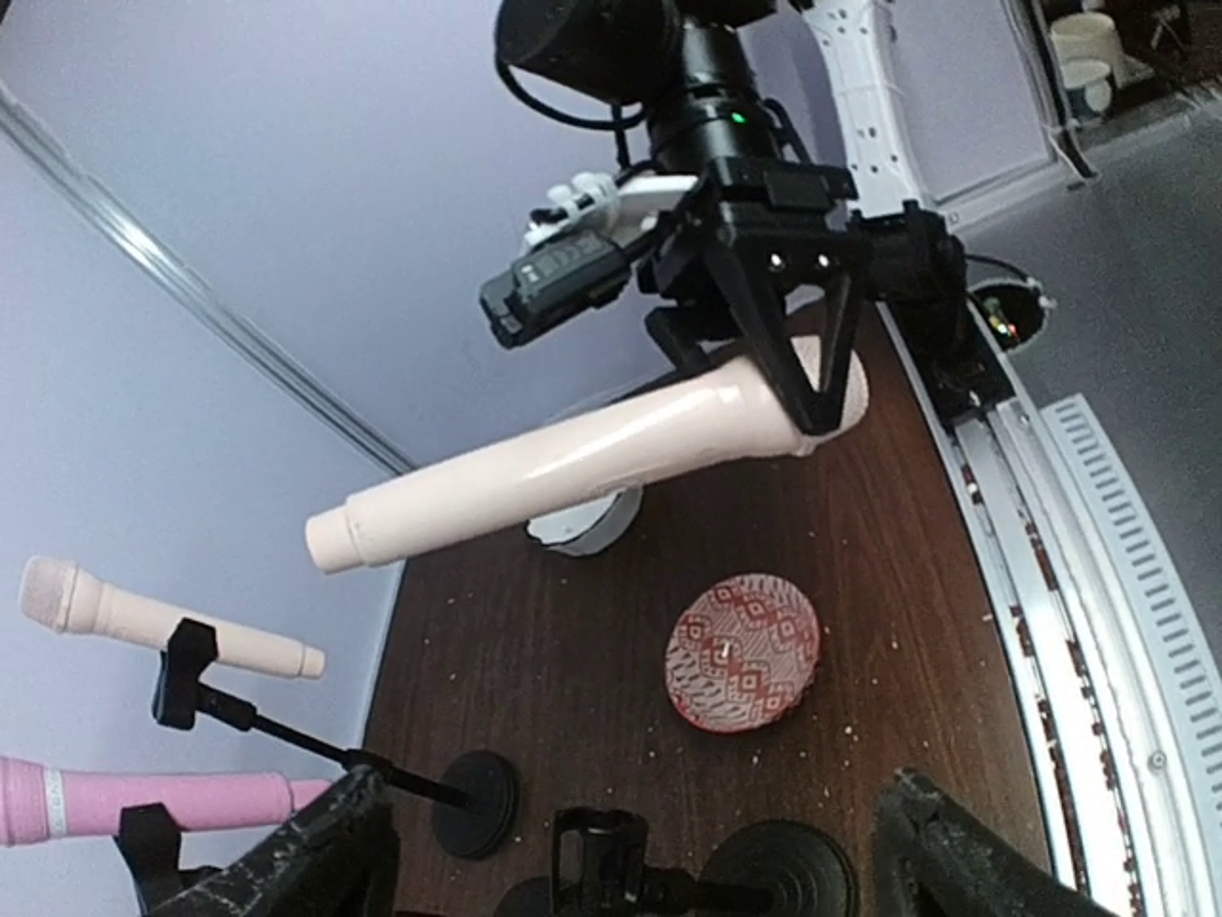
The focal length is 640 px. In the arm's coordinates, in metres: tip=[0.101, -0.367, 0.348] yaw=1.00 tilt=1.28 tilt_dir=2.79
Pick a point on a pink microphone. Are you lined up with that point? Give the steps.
Pink microphone: at (235, 801)
Going straight down, the gripper lands at: (968, 899)
Offset right in the image ≈ -0.296 m
Offset up in the image ≈ 0.038 m
Image right, in the arm's axes = (cos(yaw), sin(yaw)) = (cos(1.00), sin(1.00)) = (0.540, 0.841)
Image up, in the arm's axes = (-sin(yaw), cos(yaw)) = (-0.841, 0.540)
Move = offset right × image right + offset up × image up = -0.296 × (0.540, 0.841) + 0.038 × (-0.841, 0.540) = (-0.192, -0.228) m
Target = tip + move = (0.101, -0.367) + (-0.192, -0.228) = (-0.091, -0.595) m
Distance to move = √((-0.192)² + (-0.228)²) = 0.298 m
Lined up (within 0.02 m)? 0.298 ≥ 0.02, so no
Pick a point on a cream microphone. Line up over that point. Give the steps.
Cream microphone: at (722, 415)
Going straight down, the gripper lands at: (968, 899)
Offset right in the image ≈ -0.002 m
Offset up in the image ≈ 0.155 m
Image right, in the arm's axes = (cos(yaw), sin(yaw)) = (cos(1.00), sin(1.00)) = (0.540, 0.841)
Image up, in the arm's axes = (-sin(yaw), cos(yaw)) = (-0.841, 0.540)
Move = offset right × image right + offset up × image up = -0.002 × (0.540, 0.841) + 0.155 × (-0.841, 0.540) = (-0.131, 0.082) m
Target = tip + move = (0.101, -0.367) + (-0.131, 0.082) = (-0.030, -0.285) m
Distance to move = √((-0.131)² + 0.082²) = 0.155 m
Lined up before moving (within 0.02 m)? 0.155 ≥ 0.02, so no
